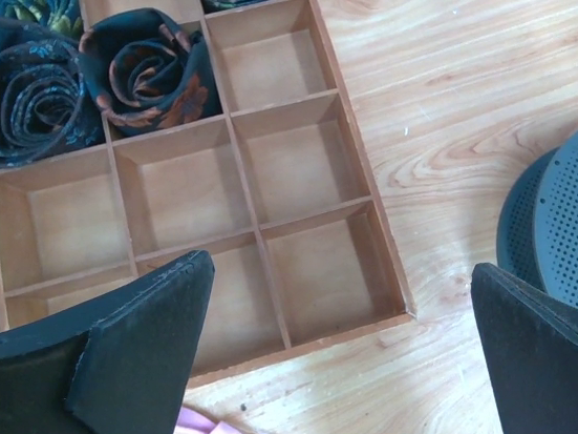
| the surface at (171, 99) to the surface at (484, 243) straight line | 25cm |
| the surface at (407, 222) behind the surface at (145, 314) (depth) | 25cm |
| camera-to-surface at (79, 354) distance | 8cm |
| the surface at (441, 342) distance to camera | 33cm |
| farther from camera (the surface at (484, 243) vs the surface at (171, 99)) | the surface at (484, 243) |
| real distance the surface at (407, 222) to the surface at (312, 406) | 16cm |
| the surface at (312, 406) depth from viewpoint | 33cm |
